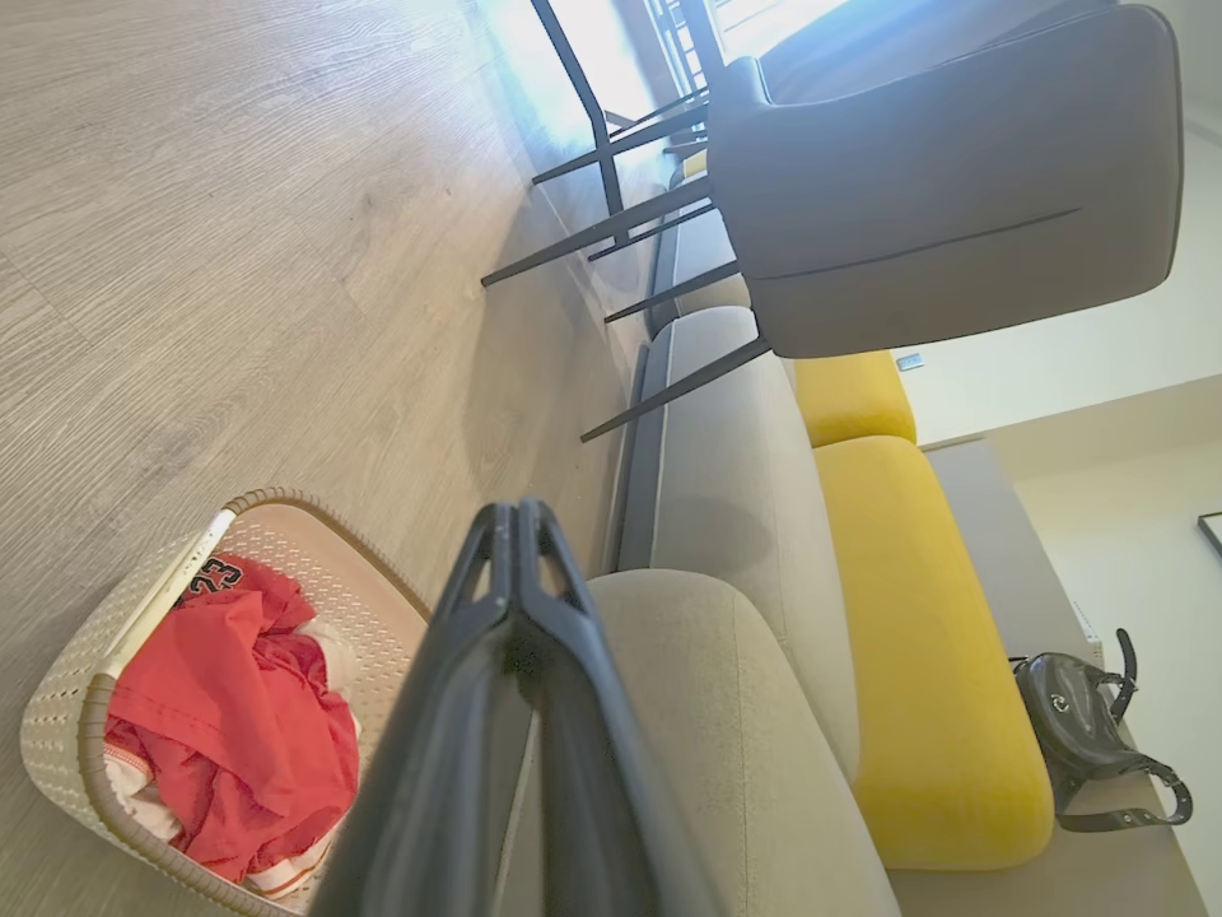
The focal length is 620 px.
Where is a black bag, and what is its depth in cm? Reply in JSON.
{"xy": [1073, 711], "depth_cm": 153.2}
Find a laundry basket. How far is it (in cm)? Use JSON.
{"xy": [270, 526], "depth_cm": 46.2}
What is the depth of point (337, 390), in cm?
72.6
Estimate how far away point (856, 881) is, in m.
0.614
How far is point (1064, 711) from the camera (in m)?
1.529
